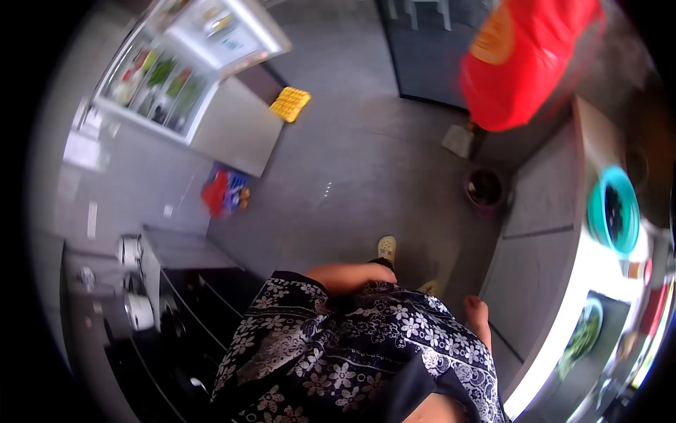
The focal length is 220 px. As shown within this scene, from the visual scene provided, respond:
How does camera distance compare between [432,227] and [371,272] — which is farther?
[432,227]

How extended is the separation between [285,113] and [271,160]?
1.375 ft

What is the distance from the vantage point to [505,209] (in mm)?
1081

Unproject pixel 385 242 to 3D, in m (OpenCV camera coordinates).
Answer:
(0.149, 0.183, 1.223)

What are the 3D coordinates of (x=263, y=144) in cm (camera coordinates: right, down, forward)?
(-82.2, -56.6, 166.4)

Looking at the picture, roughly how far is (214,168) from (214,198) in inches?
10.86

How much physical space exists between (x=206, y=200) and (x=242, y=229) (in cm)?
48.9

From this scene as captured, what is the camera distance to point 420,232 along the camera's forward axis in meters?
1.748

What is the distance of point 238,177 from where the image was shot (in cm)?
165.5

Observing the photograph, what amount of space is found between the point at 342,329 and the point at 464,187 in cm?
109.8

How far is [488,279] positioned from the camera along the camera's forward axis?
104.3cm

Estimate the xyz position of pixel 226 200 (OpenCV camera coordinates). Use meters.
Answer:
(-1.112, -0.086, 1.560)

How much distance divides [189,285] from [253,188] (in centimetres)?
106.8

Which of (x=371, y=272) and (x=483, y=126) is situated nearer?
(x=371, y=272)

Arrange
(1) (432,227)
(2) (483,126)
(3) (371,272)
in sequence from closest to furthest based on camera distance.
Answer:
(3) (371,272) < (2) (483,126) < (1) (432,227)

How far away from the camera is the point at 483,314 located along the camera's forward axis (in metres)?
0.443

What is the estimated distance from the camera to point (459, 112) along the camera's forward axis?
4.241ft

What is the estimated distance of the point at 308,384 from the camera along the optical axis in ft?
0.426

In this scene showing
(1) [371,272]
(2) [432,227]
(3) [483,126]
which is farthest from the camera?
(2) [432,227]

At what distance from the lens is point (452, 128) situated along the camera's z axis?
1311 millimetres

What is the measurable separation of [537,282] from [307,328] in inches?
28.26

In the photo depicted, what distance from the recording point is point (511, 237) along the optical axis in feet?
2.923
